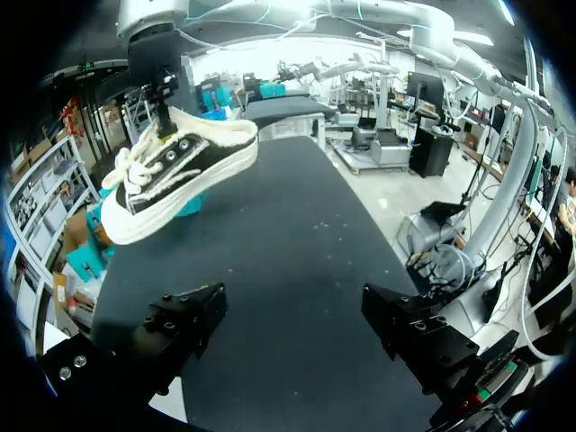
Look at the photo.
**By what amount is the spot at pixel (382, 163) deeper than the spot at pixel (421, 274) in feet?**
about 3.1 feet

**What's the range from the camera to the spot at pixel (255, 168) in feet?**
about 1.9 feet

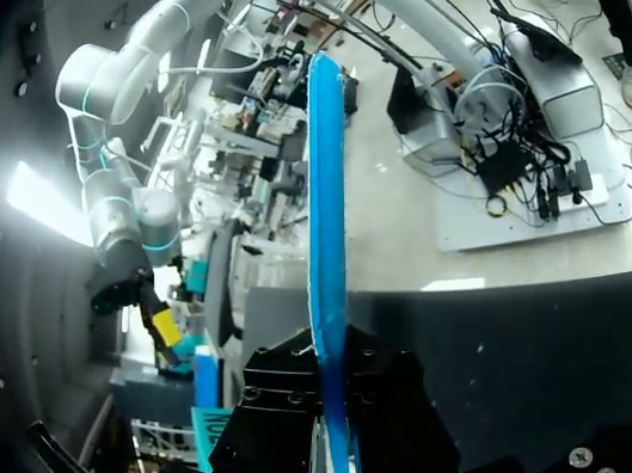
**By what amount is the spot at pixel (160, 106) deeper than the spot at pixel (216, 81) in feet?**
about 6.2 feet

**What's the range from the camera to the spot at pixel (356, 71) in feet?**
about 6.8 feet

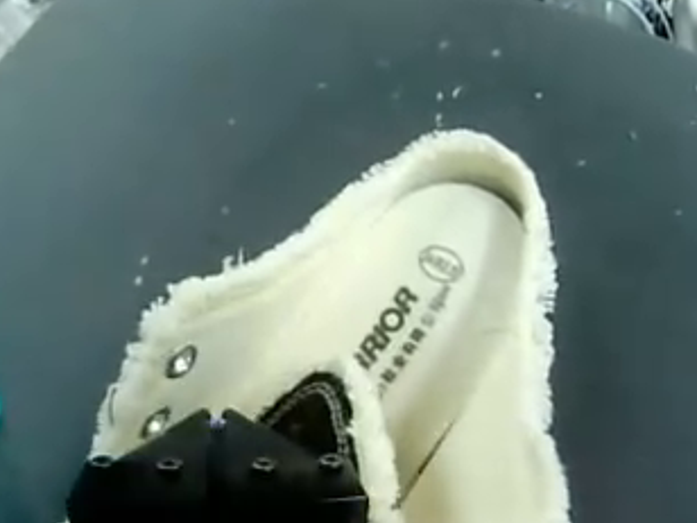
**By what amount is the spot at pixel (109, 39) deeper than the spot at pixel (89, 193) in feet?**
about 0.3 feet

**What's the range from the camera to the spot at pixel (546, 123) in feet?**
about 0.7 feet

